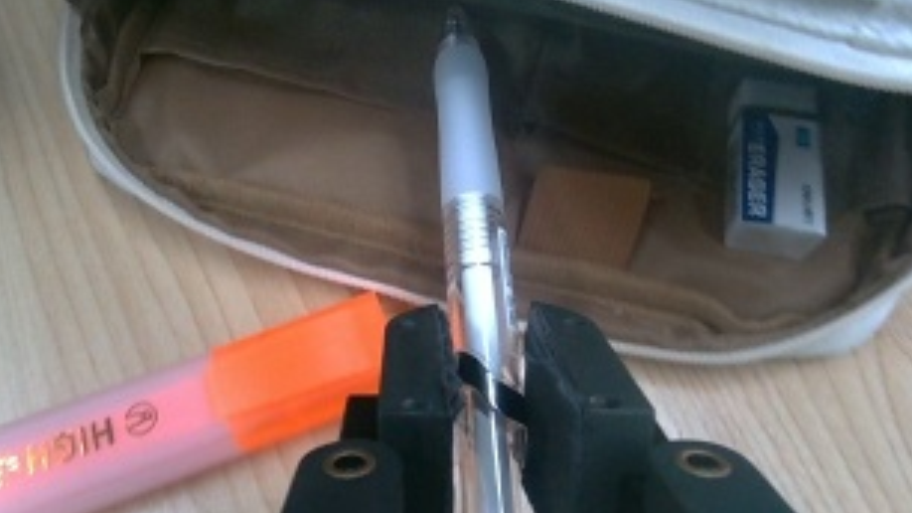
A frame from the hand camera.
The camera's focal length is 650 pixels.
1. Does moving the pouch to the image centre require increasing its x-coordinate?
Yes
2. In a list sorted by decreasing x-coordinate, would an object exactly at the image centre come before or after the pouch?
Before
